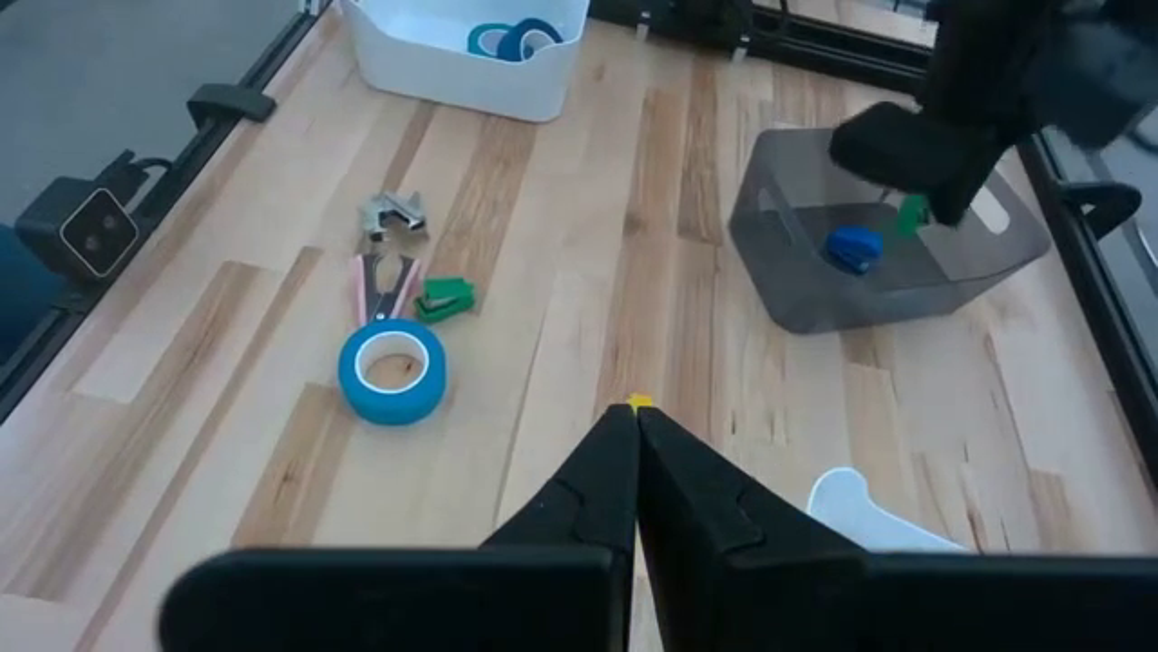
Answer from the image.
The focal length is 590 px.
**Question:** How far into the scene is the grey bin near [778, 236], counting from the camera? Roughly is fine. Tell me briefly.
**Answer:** 41 centimeters.

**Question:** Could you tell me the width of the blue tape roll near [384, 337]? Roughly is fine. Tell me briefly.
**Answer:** Roughly 6 centimeters.

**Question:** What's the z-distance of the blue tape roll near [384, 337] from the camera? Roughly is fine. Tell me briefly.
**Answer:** It's roughly 36 centimeters from the lens.

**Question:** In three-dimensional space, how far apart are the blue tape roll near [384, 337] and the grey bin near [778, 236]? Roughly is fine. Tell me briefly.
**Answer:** 27 centimeters or so.

